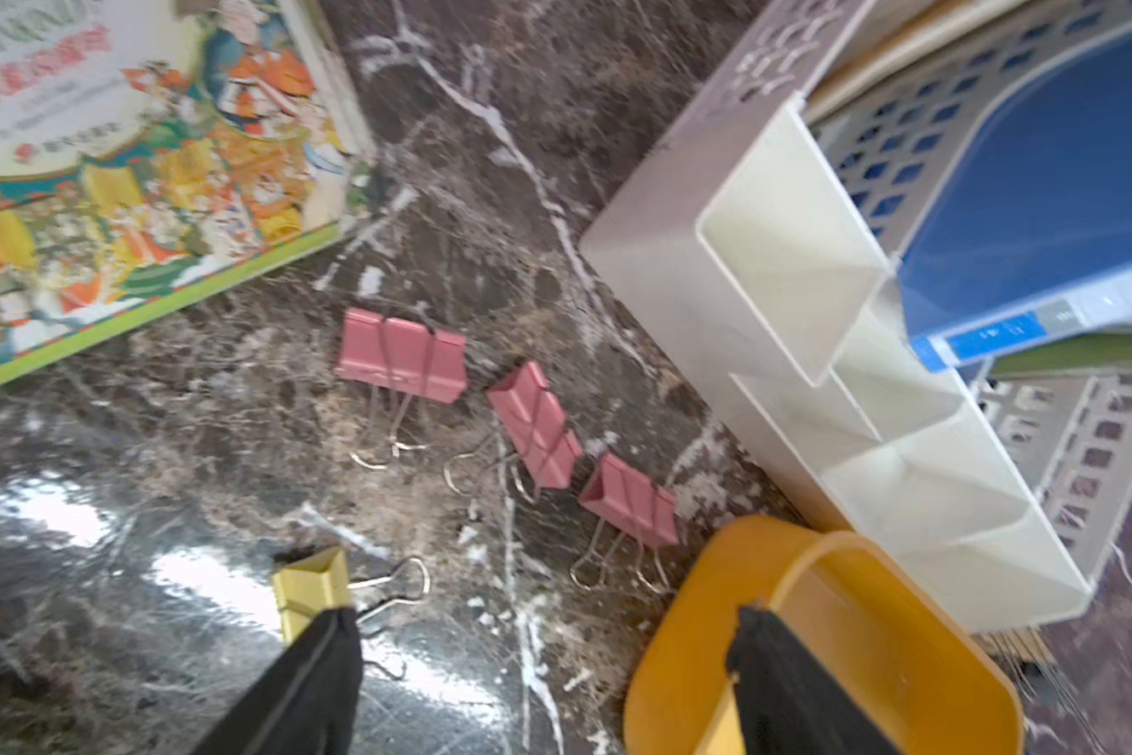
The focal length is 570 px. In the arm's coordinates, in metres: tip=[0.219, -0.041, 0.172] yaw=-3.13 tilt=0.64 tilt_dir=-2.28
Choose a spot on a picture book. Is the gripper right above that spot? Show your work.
Picture book: at (13, 116)
Going straight down, the gripper lands at: (375, 442)
Offset right in the image ≈ -0.116 m
Offset up in the image ≈ 0.111 m
Image right, in the arm's axes = (cos(yaw), sin(yaw)) = (cos(-3.13), sin(-3.13)) = (-1.000, -0.012)
Image up, in the arm's axes = (-sin(yaw), cos(yaw)) = (0.012, -1.000)
Move = offset right × image right + offset up × image up = -0.116 × (-1.000, -0.012) + 0.111 × (0.012, -1.000) = (0.117, -0.110) m
Target = tip + move = (0.219, -0.041) + (0.117, -0.110) = (0.336, -0.151) m
Distance to move = √(0.117² + (-0.110)²) = 0.161 m
Lined up (within 0.02 m)? 0.161 ≥ 0.02, so no
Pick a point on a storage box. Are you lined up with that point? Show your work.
Storage box: at (898, 654)
Going straight down, the gripper lands at: (375, 442)
Offset right in the image ≈ 0.331 m
Offset up in the image ≈ -0.160 m
Image right, in the arm's axes = (cos(yaw), sin(yaw)) = (cos(-3.13), sin(-3.13)) = (-1.000, -0.012)
Image up, in the arm's axes = (-sin(yaw), cos(yaw)) = (0.012, -1.000)
Move = offset right × image right + offset up × image up = 0.331 × (-1.000, -0.012) + (-0.160) × (0.012, -1.000) = (-0.333, 0.156) m
Target = tip + move = (0.219, -0.041) + (-0.333, 0.156) = (-0.114, 0.115) m
Distance to move = √((-0.333)² + 0.156²) = 0.368 m
Lined up (within 0.02 m)? 0.368 ≥ 0.02, so no
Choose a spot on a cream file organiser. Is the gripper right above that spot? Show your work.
Cream file organiser: at (791, 265)
Going straight down, the gripper lands at: (375, 442)
Offset right in the image ≈ 0.185 m
Offset up in the image ≈ 0.072 m
Image right, in the arm's axes = (cos(yaw), sin(yaw)) = (cos(-3.13), sin(-3.13)) = (-1.000, -0.012)
Image up, in the arm's axes = (-sin(yaw), cos(yaw)) = (0.012, -1.000)
Move = offset right × image right + offset up × image up = 0.185 × (-1.000, -0.012) + 0.072 × (0.012, -1.000) = (-0.184, -0.074) m
Target = tip + move = (0.219, -0.041) + (-0.184, -0.074) = (0.035, -0.115) m
Distance to move = √((-0.184)² + (-0.074)²) = 0.198 m
Lined up (within 0.02 m)? 0.198 ≥ 0.02, so no
